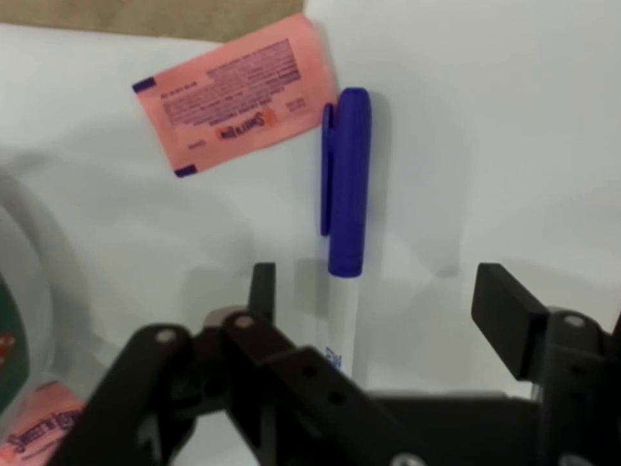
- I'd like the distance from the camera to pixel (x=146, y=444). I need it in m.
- The depth is 0.083 m.
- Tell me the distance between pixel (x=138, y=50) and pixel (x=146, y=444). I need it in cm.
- Roughly 12.1 cm in a straight line.
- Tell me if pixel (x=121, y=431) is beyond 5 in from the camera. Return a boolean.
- False
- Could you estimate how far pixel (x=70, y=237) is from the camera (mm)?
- Somewhere near 170 mm.
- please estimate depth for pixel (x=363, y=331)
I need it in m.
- About 0.189 m.
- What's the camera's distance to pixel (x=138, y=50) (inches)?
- 6.0 in, roughly.
